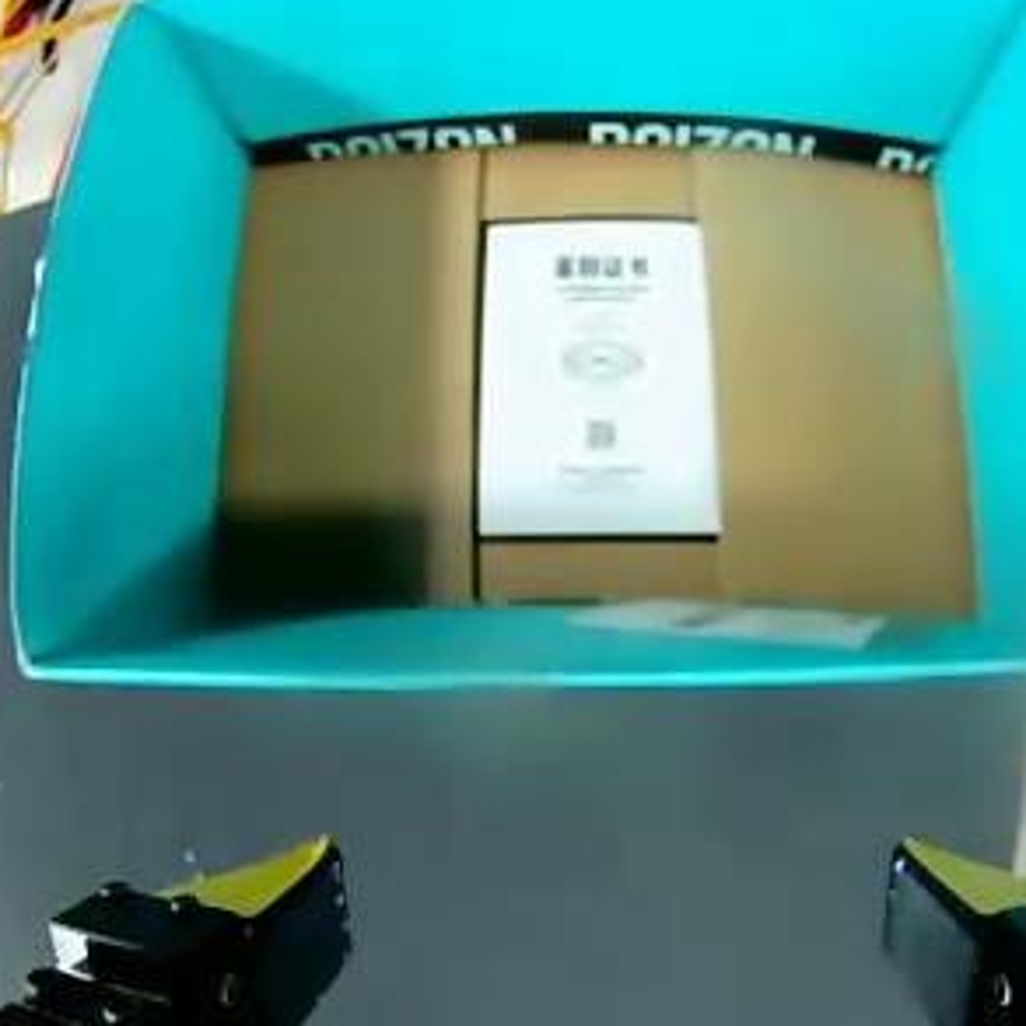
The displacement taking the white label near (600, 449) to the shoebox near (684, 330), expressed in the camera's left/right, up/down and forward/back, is 4 centimetres to the right, 6 centimetres up and 0 centimetres back.
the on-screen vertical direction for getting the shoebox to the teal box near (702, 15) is up
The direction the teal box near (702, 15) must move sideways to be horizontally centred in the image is left.
